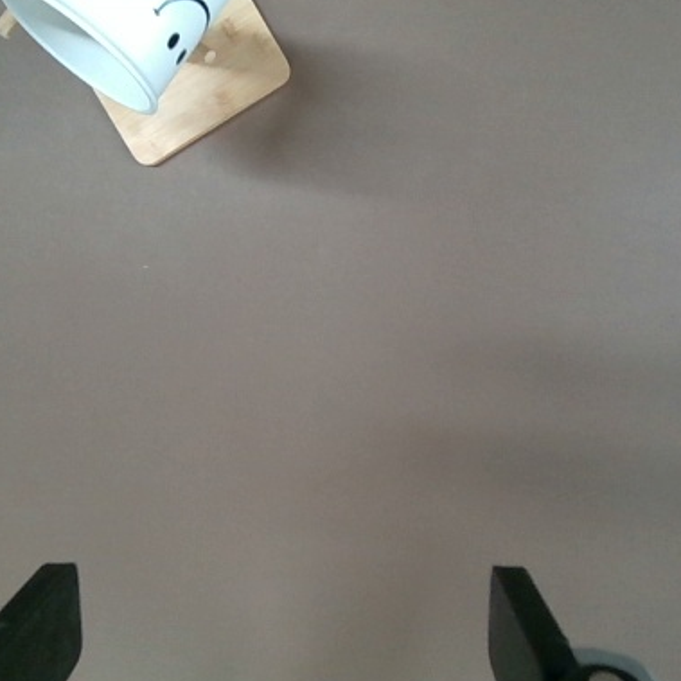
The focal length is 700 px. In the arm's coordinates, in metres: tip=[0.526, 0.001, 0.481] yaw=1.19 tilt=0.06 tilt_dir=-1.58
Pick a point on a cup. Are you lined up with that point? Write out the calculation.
Cup: pixel (121, 26)
Where the gripper would land: (349, 348)
Error right in the picture ~ -0.097 m
Error up in the picture ~ 0.197 m
Picture right, in the arm's axes = (cos(yaw), sin(yaw)) = (cos(1.19), sin(1.19)) = (0.372, 0.928)
Picture up, in the arm's axes = (-sin(yaw), cos(yaw)) = (-0.928, 0.372)
Move = error right * picture right + error up * picture up = -0.097 * (0.372, 0.928) + 0.197 * (-0.928, 0.372) = (-0.219, -0.017) m
New position = tip + move = (0.526, 0.001) + (-0.219, -0.017) = (0.307, -0.016) m
Distance to move = sqrt((-0.219)**2 + (-0.017)**2) = 0.220 m
Lined up (within 0.02 m)? 0.220 >= 0.02, so no
